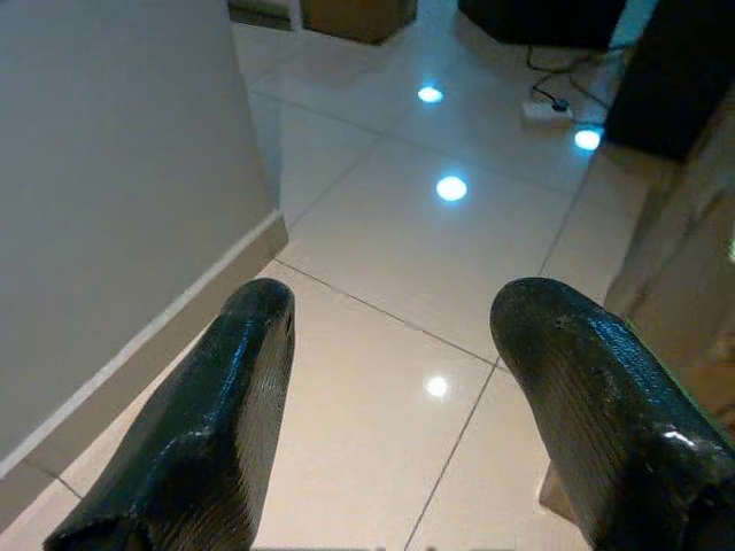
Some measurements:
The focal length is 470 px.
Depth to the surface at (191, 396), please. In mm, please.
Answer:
62
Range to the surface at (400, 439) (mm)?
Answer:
752
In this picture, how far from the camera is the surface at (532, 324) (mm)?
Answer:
85
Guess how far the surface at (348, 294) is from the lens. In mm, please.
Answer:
924
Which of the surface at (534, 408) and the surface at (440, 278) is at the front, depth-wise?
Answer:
surface at (534, 408)
